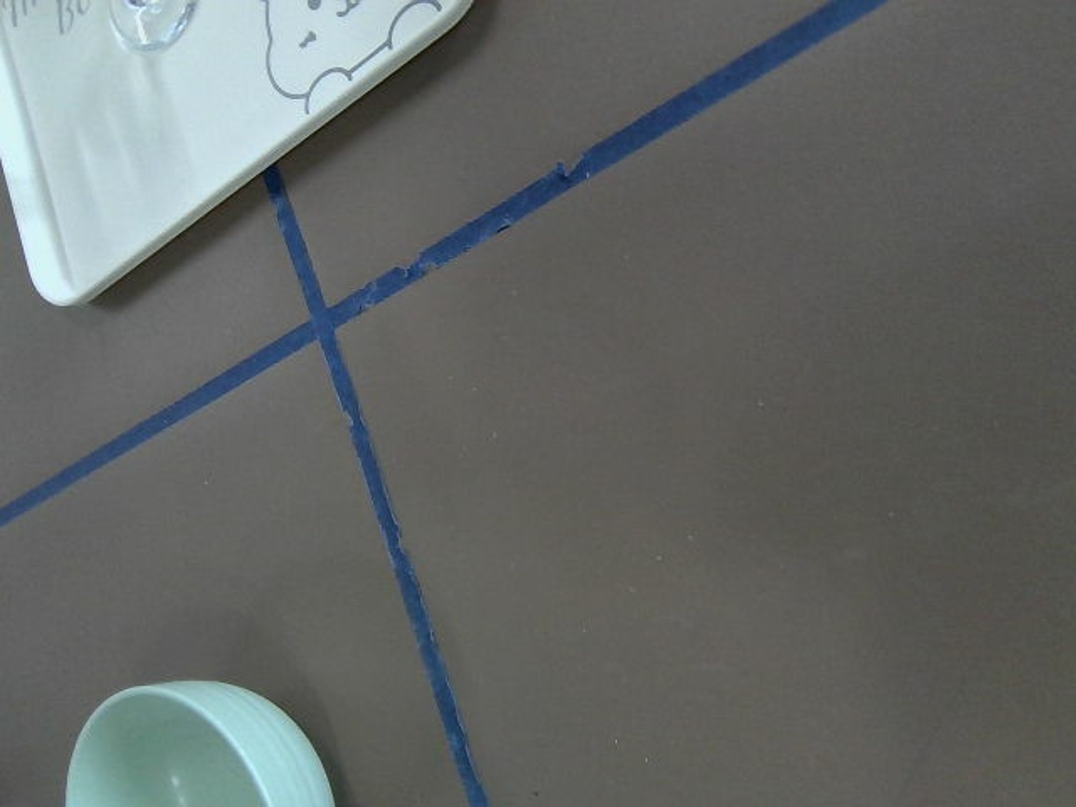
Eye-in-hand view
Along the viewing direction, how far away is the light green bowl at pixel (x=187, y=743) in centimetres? 36.2cm.
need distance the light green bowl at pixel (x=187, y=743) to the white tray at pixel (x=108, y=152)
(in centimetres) 30.1cm.
